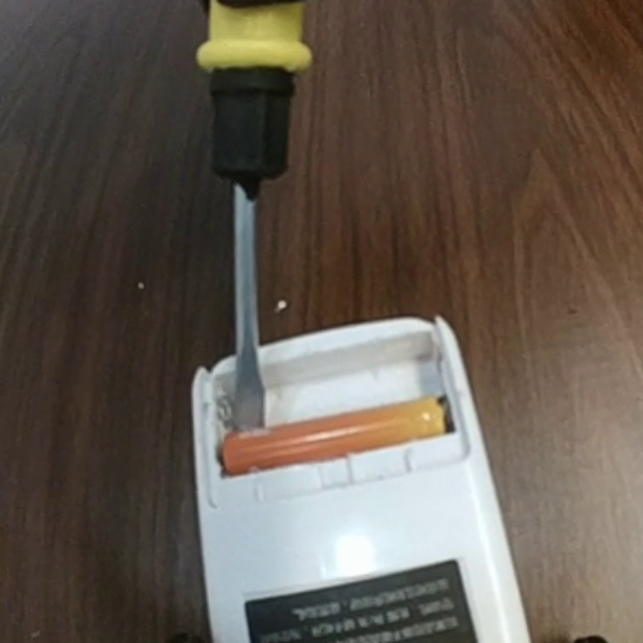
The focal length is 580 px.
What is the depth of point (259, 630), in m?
0.09
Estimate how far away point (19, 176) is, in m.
0.18
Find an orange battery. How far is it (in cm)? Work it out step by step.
Pixel: (330, 438)
Endpoints: (222, 457), (444, 417)
Apparent size = √((444 − 222)² + (457 − 417)²) = 226 px
Physical size ≈ 4.2 cm
Distance from the camera = focal length × physical size / apparent size = 580 × 4.2 / 226 = 10.8 cm
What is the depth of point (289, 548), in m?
0.09
